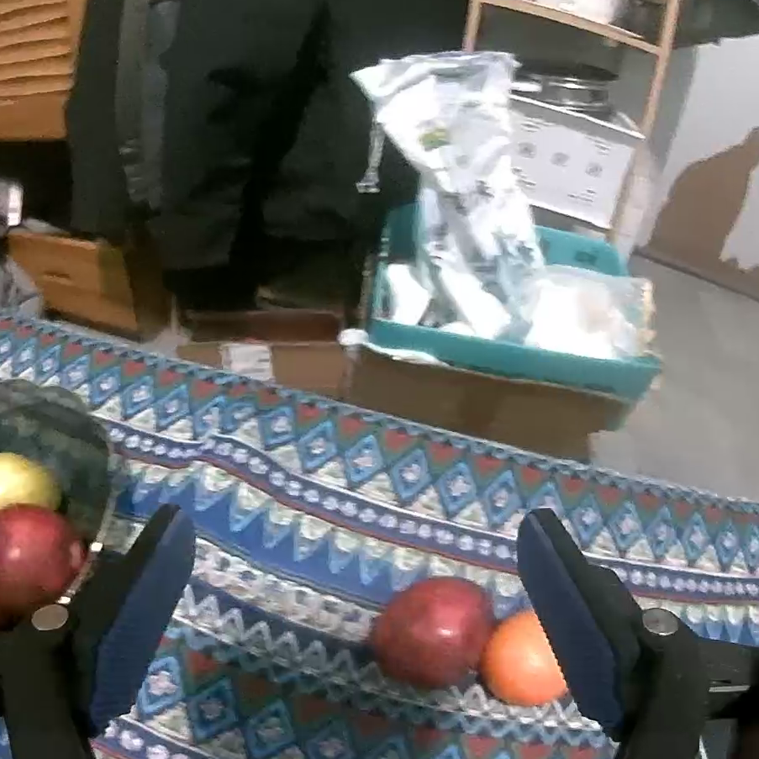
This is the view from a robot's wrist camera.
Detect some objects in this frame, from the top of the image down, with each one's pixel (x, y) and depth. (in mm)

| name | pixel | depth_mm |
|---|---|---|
| cardboard box | [574, 164] | 667 |
| silver plastic bag | [481, 260] | 581 |
| teal plastic bin | [628, 380] | 544 |
| cardboard box | [548, 419] | 603 |
| orange fruit | [519, 666] | 255 |

